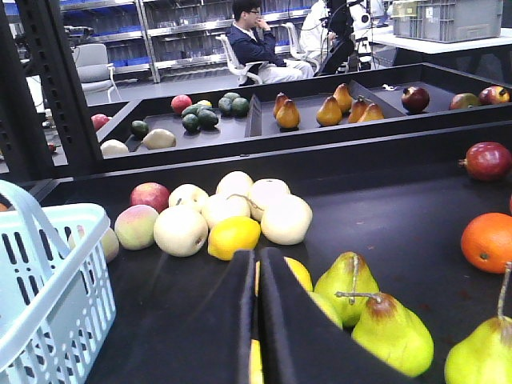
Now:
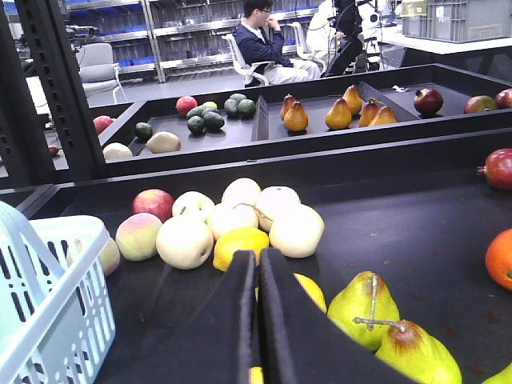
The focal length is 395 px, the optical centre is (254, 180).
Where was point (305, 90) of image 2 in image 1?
[297, 88]
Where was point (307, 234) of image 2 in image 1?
[296, 223]
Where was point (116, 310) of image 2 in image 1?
[116, 293]
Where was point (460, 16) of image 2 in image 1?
[448, 16]
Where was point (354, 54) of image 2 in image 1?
[346, 53]
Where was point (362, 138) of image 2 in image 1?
[351, 134]
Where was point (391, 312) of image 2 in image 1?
[371, 288]
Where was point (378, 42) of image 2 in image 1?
[369, 42]
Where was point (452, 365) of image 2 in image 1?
[424, 332]
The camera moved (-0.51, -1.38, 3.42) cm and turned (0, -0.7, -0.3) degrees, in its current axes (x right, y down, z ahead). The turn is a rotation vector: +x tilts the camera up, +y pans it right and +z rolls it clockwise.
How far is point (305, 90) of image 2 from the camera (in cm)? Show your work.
In image 1: (297, 88)
Lens distortion: small
With the camera's turn undone = (297, 88) rotated by (0, 0.7, 0.3) degrees = (302, 88)
Parallax in x = 302 - 305 = -3 px, too small to triangulate
Estimated depth ≈ 155.1 cm
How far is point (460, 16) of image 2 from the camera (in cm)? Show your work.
In image 1: (448, 16)
Lens distortion: small
With the camera's turn undone = (448, 16) rotated by (0, 0.7, 0.3) degrees = (455, 16)
Parallax in x = 455 - 460 = -5 px, too small to triangulate
Estimated depth ≈ 195.1 cm
